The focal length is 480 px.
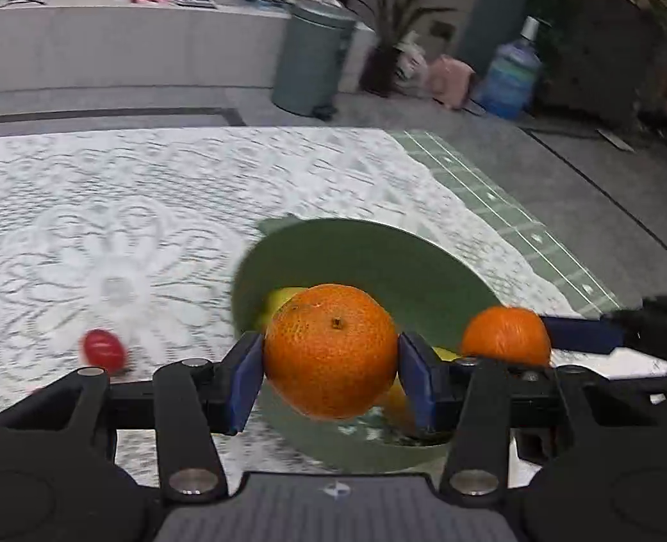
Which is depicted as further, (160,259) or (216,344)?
(160,259)

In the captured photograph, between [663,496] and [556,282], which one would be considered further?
[556,282]

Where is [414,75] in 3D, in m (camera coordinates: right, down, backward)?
(0.390, -0.927, -2.123)

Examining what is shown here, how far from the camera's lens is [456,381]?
0.112m

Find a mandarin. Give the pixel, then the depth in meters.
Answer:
(332, 350), 0.139 meters

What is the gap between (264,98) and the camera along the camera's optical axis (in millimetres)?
1747

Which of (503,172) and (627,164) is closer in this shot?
(503,172)

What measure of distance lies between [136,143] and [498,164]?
5.500 ft

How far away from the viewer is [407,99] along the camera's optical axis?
85.61 inches

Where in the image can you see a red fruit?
(103,349)

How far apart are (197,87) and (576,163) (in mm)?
1878

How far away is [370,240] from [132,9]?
1476 millimetres

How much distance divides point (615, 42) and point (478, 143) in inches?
62.39

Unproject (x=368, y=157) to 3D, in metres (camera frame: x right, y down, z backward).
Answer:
(0.049, -0.156, -0.646)

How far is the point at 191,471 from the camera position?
0.066 m

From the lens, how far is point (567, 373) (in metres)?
0.096

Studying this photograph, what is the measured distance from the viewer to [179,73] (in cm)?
159.7

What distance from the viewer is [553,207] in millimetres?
1719

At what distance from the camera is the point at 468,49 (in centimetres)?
241.2
